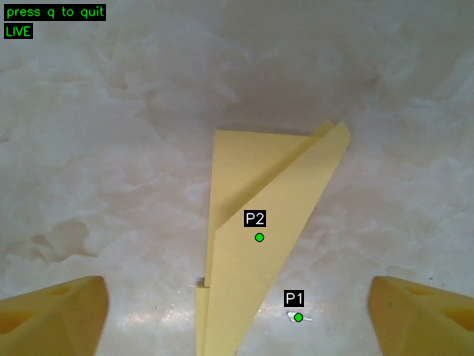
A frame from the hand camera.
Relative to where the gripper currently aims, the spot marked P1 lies 4.0 cm to the right and 8.9 cm down.
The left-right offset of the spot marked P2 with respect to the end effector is 1.4 cm to the right.
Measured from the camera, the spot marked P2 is 18.0 cm away.
